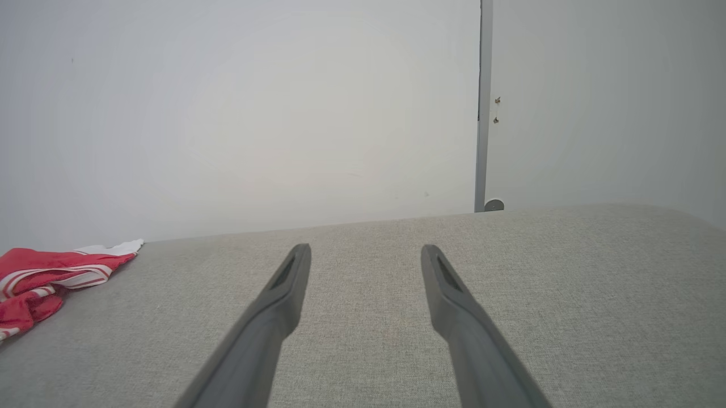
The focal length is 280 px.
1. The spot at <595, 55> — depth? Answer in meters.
0.483 meters
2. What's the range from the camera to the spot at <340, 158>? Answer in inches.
22.1 inches
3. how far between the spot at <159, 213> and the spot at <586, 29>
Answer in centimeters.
94.2 centimeters
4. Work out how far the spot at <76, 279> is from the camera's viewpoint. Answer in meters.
0.377 meters
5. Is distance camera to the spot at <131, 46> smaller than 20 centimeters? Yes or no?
no
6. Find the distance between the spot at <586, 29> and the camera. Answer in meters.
0.467 meters
